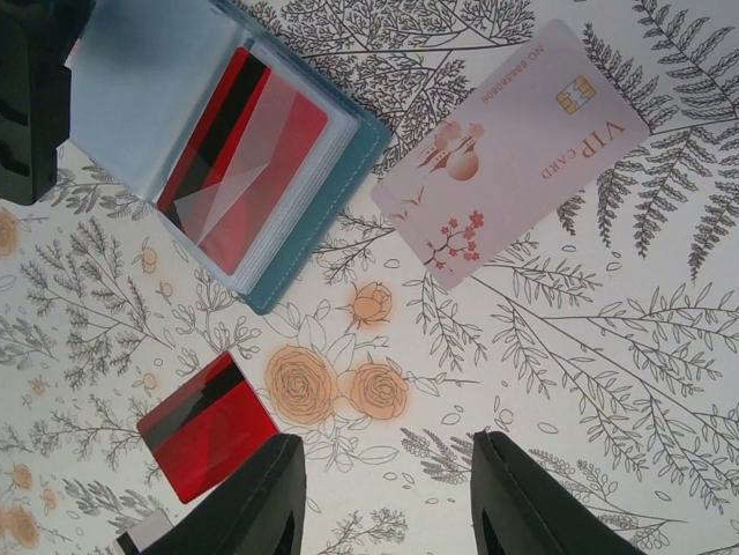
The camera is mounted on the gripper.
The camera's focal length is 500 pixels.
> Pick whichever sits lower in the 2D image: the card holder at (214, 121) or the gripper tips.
the gripper tips
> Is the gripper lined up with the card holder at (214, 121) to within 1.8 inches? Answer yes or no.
no
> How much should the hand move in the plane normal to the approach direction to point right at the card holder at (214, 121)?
3.2 inches to the left, 1.6 inches up
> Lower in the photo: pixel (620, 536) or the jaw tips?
pixel (620, 536)
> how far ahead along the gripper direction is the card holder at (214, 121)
6.1 inches
